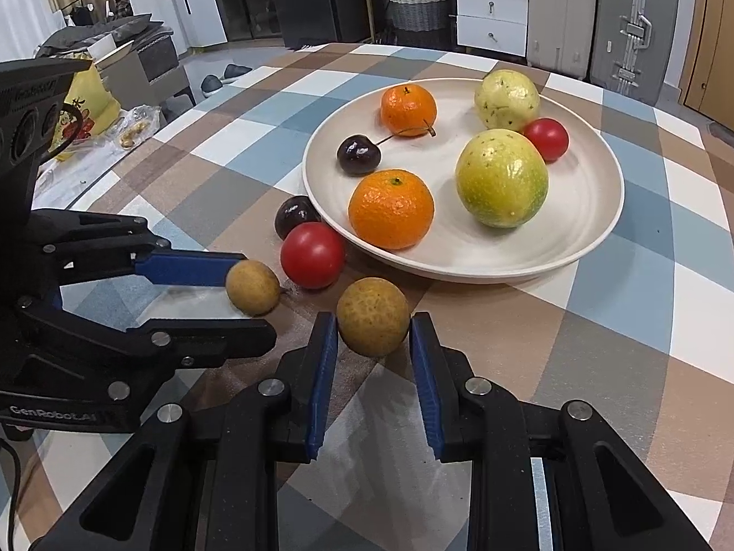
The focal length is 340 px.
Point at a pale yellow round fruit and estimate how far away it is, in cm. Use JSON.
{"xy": [372, 310], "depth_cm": 12.5}
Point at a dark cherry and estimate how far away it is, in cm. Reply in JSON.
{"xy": [295, 210], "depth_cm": 19.5}
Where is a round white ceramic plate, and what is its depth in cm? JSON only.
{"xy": [582, 208], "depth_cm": 19.1}
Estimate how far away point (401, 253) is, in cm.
18.6
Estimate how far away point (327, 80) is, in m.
0.383
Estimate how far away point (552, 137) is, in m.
0.209
